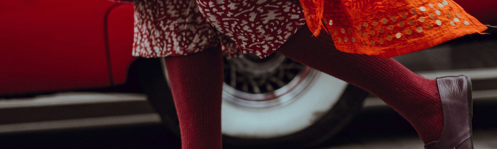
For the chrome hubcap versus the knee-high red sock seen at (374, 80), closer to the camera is the knee-high red sock.
